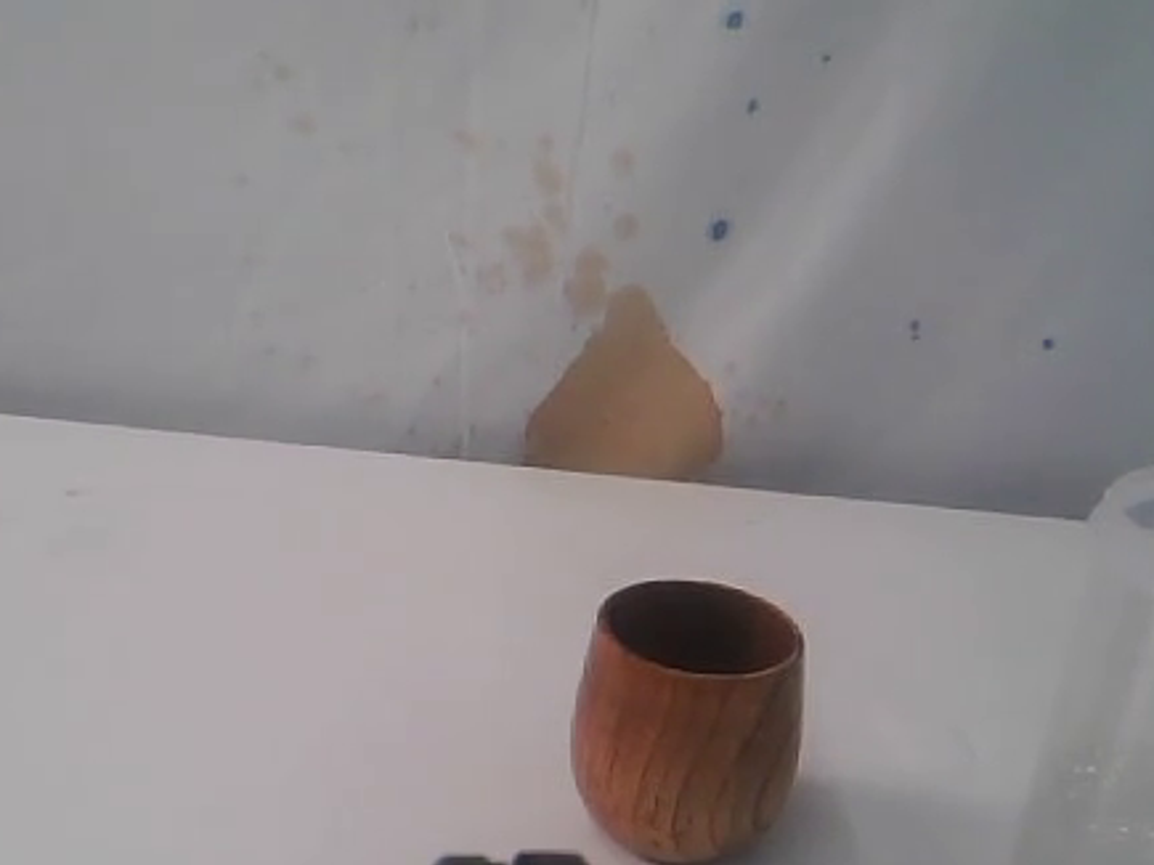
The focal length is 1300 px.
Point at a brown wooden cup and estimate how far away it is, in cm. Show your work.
Pixel: (688, 715)
Endpoints: (678, 864), (696, 583)
Size in pixels = √((696 - 678)² + (864 - 583)²) = 282 px
True size ≈ 9.2 cm
Distance from the camera = focal length × true size / size in pixels = 1300 × 9.2 / 282 = 42.4 cm
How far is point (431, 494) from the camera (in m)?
0.708
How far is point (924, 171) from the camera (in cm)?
69.0
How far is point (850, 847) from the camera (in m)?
0.450
